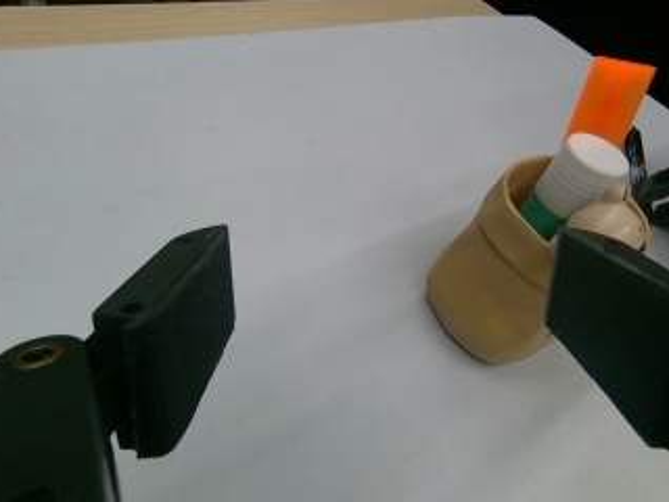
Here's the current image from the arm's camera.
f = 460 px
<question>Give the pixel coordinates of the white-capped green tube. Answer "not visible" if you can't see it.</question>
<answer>573,178</answer>
